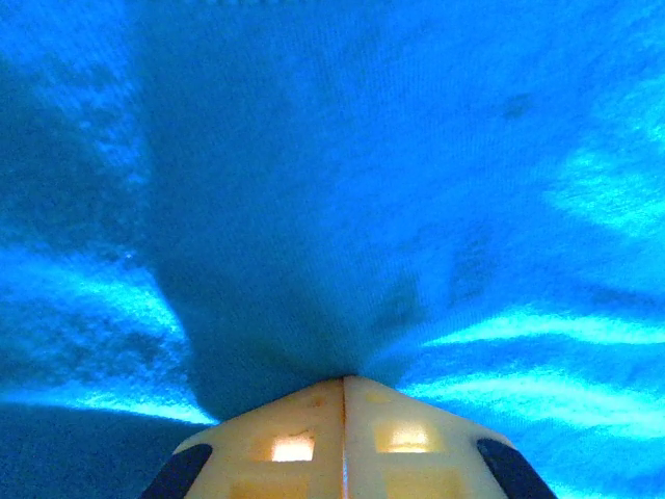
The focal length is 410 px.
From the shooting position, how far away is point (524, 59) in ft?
0.202

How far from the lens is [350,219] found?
0.216 feet

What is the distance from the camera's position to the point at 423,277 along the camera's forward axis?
0.071 meters

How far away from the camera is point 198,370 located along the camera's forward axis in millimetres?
77

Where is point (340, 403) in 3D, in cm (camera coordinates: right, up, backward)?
(0.1, -2.8, -7.3)

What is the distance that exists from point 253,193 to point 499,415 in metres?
0.072

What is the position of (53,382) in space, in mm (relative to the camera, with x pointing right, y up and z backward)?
(-50, -23, -71)

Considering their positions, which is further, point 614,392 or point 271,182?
point 614,392

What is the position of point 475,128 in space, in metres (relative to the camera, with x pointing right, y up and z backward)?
(0.022, 0.019, -0.064)

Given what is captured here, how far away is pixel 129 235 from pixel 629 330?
0.099m

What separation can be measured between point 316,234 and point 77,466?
0.066m

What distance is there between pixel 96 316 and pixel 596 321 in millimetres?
95

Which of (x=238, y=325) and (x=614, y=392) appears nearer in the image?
(x=238, y=325)

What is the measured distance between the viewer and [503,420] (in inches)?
3.55

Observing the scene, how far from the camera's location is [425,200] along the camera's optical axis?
0.067 m

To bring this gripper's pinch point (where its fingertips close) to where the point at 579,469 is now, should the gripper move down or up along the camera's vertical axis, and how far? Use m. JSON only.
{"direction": "down", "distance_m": 0.020}

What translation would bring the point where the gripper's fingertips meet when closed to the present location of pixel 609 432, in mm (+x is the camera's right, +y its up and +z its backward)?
(65, -10, -4)

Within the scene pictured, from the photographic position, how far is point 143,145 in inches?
2.41

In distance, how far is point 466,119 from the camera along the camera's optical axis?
0.209 ft

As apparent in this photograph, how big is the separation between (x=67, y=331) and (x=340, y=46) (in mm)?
65

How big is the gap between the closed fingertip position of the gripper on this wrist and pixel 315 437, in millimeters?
28

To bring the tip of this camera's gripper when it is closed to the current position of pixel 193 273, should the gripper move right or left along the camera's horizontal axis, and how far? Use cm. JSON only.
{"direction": "left", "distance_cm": 2.6}

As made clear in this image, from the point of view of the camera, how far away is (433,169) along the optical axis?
6.6cm
